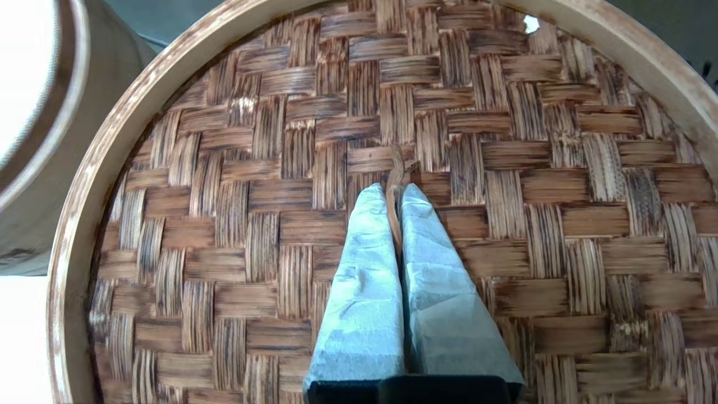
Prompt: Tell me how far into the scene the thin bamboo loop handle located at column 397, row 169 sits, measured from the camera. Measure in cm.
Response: 14.8 centimeters

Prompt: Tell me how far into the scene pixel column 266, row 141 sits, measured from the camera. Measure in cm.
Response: 16.3 centimeters

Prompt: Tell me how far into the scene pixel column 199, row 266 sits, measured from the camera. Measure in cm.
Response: 15.3 centimeters

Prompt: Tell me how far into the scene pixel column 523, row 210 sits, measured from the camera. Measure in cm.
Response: 14.0 centimeters

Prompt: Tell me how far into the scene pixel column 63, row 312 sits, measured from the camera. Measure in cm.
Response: 14.7 centimeters

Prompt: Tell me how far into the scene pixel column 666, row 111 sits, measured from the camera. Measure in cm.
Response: 14.2 centimeters

